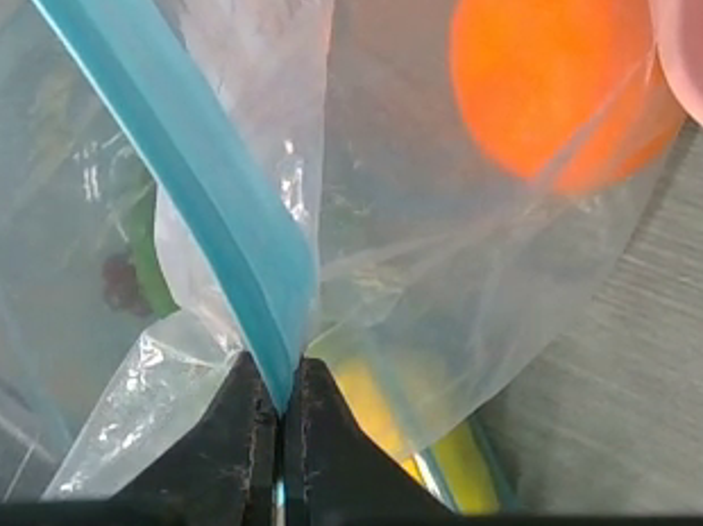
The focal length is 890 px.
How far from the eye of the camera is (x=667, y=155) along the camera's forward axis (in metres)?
0.309

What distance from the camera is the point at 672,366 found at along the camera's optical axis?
33.4 cm

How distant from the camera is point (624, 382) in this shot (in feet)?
1.142

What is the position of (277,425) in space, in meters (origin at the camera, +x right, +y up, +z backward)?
(-0.009, -0.020, -0.110)

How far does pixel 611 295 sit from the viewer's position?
339 mm

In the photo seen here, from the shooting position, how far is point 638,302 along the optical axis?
334 millimetres

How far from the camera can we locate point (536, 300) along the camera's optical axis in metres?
0.348

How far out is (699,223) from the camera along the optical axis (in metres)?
0.311

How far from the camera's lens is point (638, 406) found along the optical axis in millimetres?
347

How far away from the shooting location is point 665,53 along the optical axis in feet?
0.710
